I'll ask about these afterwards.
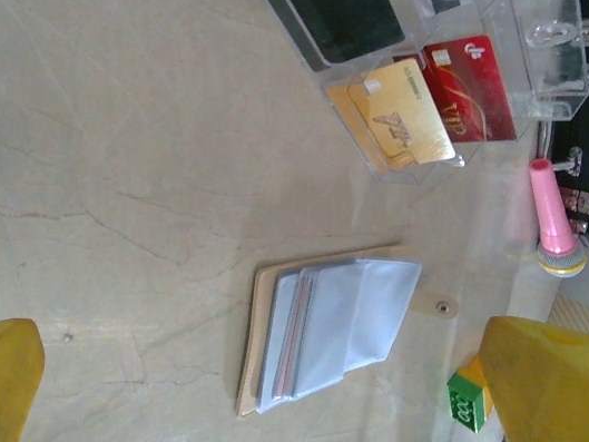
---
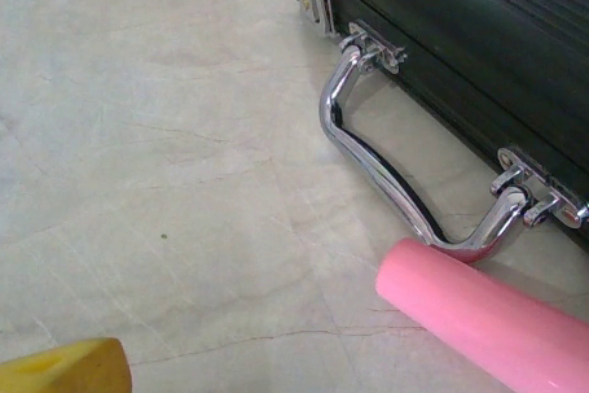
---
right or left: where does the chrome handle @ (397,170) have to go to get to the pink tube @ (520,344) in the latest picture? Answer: right
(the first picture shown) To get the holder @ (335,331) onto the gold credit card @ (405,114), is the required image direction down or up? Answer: up
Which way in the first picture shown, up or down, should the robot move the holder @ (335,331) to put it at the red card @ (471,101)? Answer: up
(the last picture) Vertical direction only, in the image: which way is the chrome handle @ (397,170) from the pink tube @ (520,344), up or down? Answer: up
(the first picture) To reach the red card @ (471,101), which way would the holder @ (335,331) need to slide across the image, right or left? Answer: right
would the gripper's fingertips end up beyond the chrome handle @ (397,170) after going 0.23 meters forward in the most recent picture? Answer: Yes.
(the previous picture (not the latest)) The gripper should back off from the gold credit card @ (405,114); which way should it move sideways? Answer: left
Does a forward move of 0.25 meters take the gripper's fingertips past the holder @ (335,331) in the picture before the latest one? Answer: Yes.
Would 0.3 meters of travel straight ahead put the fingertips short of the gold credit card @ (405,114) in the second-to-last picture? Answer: No.
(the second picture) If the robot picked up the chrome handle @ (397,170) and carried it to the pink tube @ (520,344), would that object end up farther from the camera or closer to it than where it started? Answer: closer
